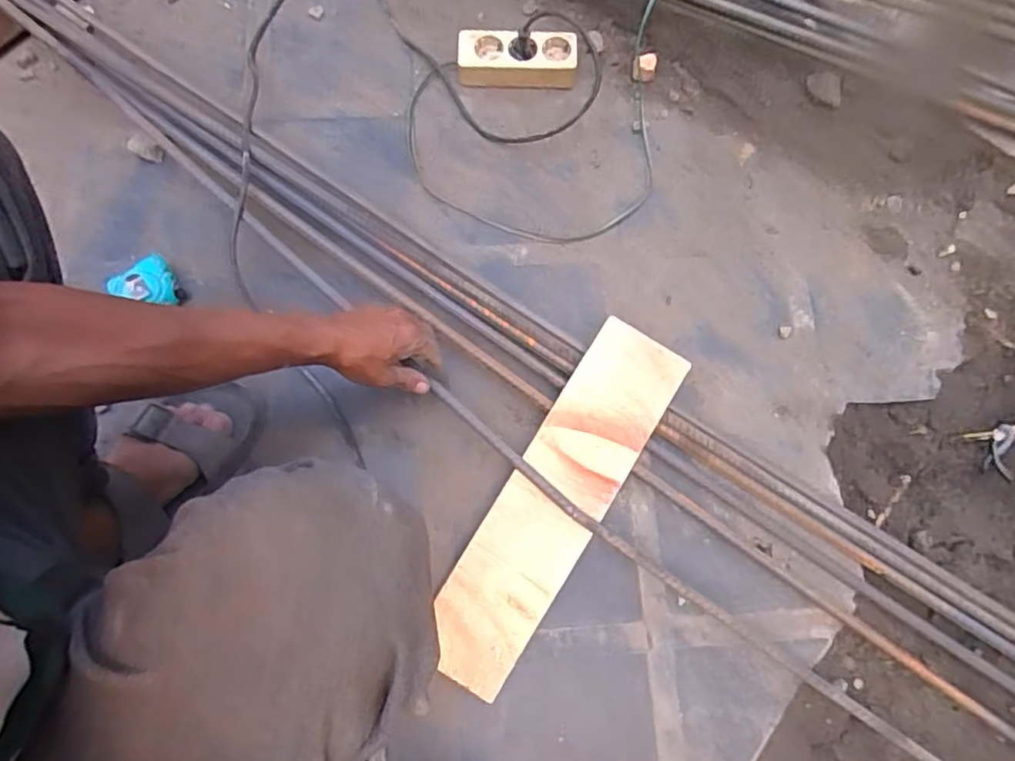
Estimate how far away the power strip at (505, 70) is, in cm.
80.8
